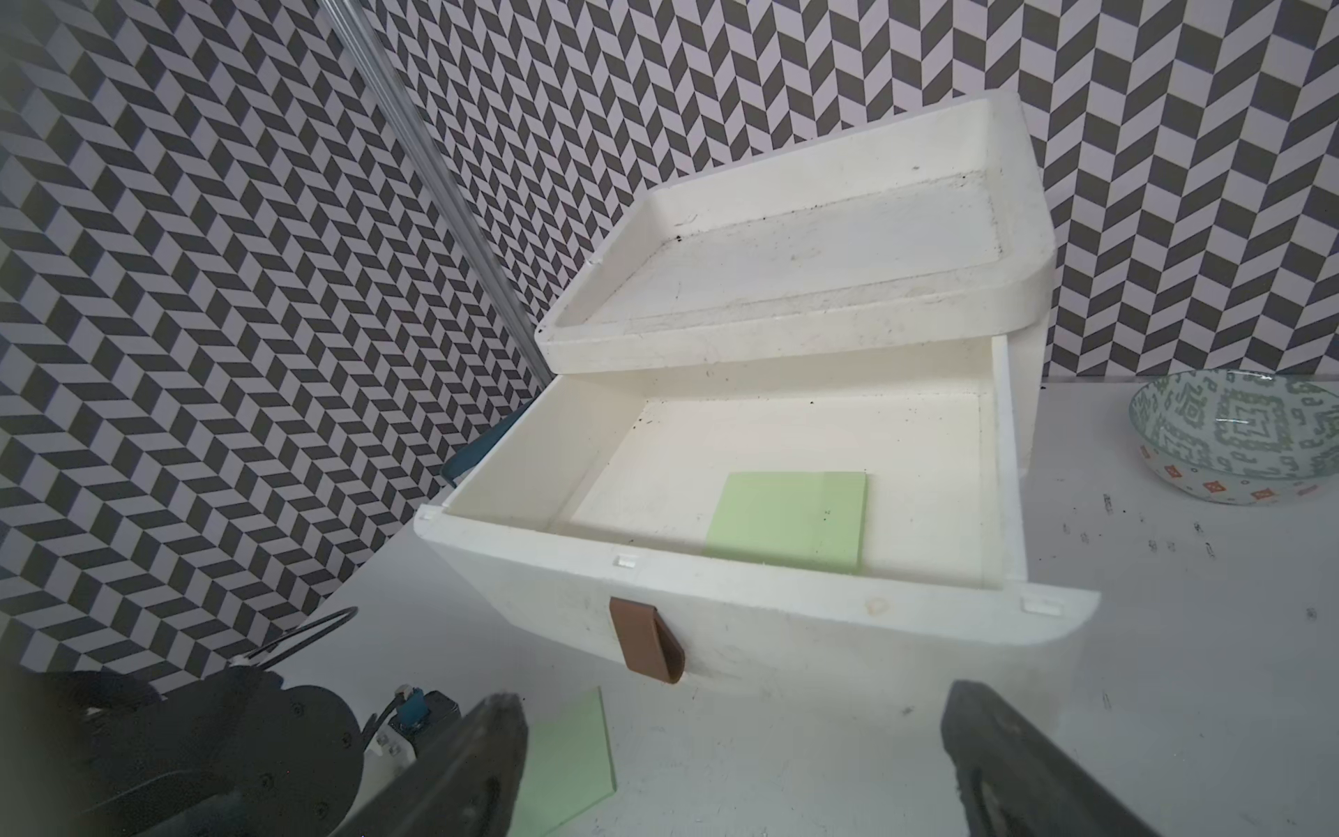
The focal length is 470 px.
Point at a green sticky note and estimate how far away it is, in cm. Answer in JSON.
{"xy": [788, 518], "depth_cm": 23.5}
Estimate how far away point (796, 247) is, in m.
0.296
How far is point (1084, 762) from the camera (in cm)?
25.9
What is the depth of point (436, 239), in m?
0.720
